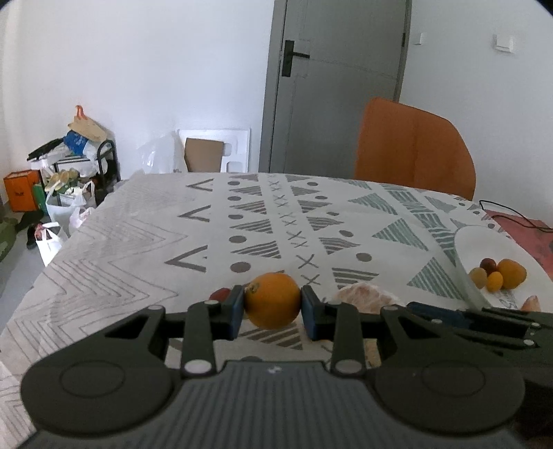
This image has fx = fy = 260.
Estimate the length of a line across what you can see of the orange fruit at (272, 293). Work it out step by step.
Actual span ~ 3.2 cm
Edge pixels: (272, 273), (272, 329)
Span in the image = 329 - 273 = 56 px
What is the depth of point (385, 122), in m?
0.627
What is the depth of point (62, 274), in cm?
19.7
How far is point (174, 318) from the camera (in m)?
0.093
